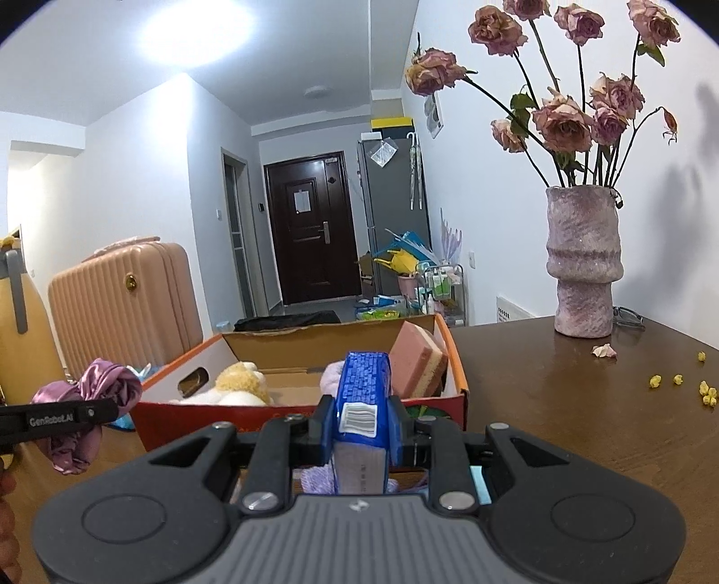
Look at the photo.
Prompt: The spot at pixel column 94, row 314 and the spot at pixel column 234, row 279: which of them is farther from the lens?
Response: The spot at pixel column 234, row 279.

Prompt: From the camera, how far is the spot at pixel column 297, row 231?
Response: About 4.64 m.

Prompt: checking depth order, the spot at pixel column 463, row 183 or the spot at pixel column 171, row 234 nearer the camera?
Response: The spot at pixel column 463, row 183.

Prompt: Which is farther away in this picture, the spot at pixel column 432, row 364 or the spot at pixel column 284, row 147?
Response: The spot at pixel column 284, row 147.

